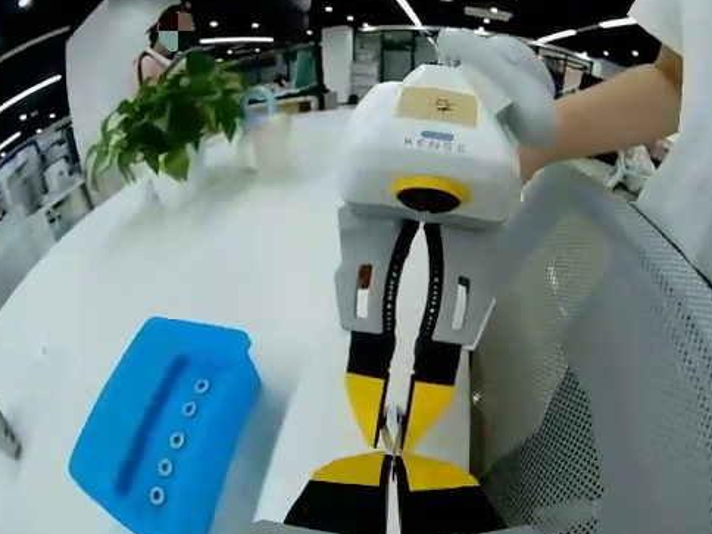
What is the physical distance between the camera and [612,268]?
17.5 centimetres

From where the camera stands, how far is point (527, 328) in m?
0.24

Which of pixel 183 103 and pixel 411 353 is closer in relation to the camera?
pixel 411 353

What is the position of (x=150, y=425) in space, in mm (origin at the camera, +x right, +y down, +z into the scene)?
(-188, 130, 204)

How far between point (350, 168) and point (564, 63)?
4453 mm

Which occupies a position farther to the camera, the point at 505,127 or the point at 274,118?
the point at 274,118

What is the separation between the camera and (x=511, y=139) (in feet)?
0.29

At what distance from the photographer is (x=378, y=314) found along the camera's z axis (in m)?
0.15

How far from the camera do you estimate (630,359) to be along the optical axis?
13.6 centimetres

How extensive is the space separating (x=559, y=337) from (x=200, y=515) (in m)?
0.30

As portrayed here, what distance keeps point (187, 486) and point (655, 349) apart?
0.30 metres

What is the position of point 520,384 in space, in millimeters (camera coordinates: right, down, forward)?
(133, 95, 214)

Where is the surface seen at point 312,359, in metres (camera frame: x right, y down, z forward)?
(-0.039, 0.079, 0.260)

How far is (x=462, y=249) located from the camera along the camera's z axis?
14.4 centimetres

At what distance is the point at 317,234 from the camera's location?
43.0 centimetres

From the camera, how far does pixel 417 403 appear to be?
0.472 feet

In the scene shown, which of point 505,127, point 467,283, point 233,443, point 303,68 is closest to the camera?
point 505,127

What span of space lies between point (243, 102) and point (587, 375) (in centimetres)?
78.1

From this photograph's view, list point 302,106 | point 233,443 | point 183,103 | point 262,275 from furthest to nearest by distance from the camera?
point 302,106 > point 183,103 > point 262,275 > point 233,443

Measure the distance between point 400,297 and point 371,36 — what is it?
5.58 meters

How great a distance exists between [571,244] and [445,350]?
0.565 ft

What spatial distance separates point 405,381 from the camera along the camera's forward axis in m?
0.23
